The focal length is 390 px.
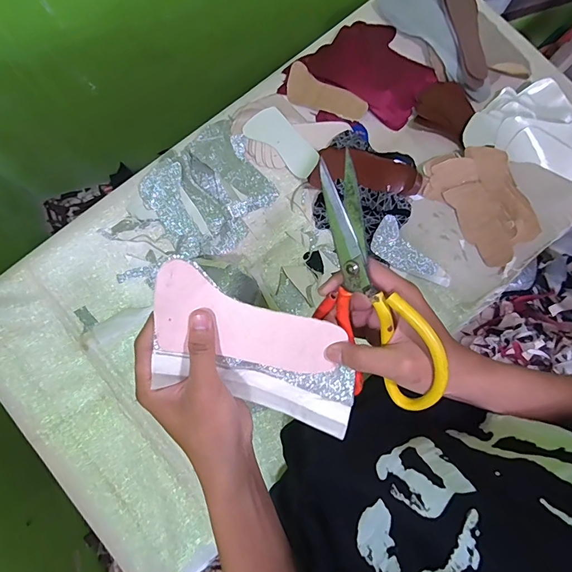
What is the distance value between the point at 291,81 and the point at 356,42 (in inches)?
5.91

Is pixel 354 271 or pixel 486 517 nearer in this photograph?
pixel 486 517

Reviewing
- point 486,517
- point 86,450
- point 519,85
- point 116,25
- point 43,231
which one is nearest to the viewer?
point 486,517

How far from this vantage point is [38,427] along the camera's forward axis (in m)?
0.644

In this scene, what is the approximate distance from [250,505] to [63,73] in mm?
1155

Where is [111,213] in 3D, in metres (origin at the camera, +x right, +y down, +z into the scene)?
(-0.323, -0.135, 0.724)

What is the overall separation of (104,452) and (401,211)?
0.661m

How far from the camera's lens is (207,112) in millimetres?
1441

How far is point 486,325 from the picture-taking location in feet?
4.794

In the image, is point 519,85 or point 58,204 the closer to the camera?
point 519,85

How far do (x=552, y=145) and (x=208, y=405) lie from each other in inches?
31.25

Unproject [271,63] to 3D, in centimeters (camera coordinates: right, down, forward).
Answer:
(-5.2, -78.8, 138.4)

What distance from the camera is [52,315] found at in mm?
695

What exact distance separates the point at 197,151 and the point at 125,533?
659mm

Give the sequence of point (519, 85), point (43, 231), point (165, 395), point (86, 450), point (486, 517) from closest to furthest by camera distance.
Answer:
1. point (486, 517)
2. point (165, 395)
3. point (86, 450)
4. point (519, 85)
5. point (43, 231)

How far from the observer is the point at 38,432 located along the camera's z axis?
643 mm

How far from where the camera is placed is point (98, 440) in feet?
2.126

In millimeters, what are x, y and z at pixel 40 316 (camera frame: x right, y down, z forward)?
(-433, 55, 689)

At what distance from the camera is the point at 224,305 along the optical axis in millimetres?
307

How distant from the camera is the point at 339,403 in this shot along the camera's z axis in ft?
1.122

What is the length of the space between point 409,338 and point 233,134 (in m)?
0.582

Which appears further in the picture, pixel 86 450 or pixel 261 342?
pixel 86 450

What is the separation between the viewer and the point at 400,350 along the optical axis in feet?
0.991
